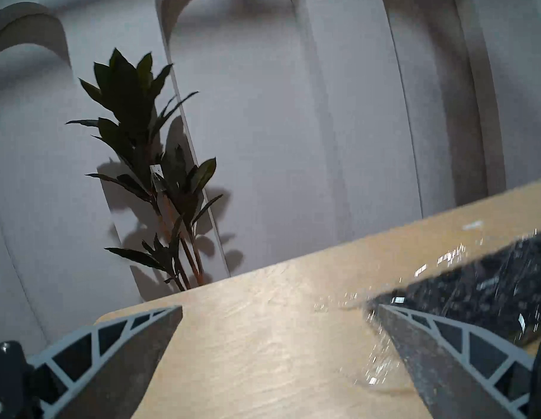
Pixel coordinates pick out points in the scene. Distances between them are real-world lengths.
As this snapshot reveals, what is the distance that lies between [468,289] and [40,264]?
6.898 feet

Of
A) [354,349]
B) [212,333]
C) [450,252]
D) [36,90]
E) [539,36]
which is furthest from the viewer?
[539,36]

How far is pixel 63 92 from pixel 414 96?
2243 millimetres

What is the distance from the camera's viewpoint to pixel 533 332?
191mm

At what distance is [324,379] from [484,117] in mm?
2601

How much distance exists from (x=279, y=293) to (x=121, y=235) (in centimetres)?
141.6

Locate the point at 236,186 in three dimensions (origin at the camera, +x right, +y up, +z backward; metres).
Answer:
(-0.212, 0.149, -1.798)

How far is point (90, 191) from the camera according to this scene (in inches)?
63.13

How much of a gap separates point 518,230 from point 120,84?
137.4cm

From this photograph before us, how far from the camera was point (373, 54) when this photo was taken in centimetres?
166.9

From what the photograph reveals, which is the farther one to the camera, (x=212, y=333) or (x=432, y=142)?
(x=432, y=142)

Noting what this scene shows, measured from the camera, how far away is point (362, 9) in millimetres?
1622

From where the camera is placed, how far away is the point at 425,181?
6.738 feet

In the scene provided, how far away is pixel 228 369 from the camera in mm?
263

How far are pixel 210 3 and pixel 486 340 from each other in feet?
6.825

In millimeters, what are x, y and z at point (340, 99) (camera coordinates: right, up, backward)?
(405, 651, -1666)

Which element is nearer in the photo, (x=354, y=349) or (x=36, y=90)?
(x=354, y=349)

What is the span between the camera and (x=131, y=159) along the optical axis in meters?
1.319

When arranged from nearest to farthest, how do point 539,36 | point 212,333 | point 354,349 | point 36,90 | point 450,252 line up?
point 354,349 → point 212,333 → point 450,252 → point 36,90 → point 539,36

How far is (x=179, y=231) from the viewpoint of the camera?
1504 mm

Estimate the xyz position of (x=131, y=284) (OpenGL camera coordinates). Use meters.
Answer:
(-0.849, -0.449, -1.703)

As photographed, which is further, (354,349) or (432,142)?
(432,142)

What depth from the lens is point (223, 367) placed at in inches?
10.47
